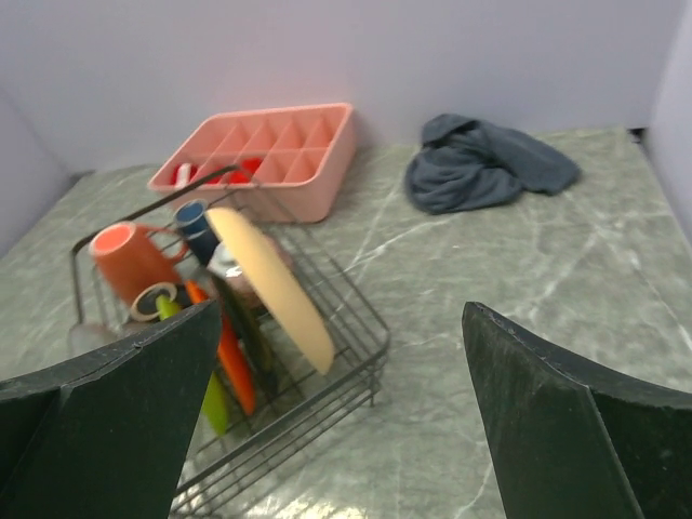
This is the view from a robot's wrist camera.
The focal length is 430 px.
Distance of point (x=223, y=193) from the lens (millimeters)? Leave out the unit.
652
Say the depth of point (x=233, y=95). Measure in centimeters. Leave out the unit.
79.6
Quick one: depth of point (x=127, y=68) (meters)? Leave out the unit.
0.794
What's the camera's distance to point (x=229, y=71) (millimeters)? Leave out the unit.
761
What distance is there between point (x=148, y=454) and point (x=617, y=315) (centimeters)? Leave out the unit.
48.6
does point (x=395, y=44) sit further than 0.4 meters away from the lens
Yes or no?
yes
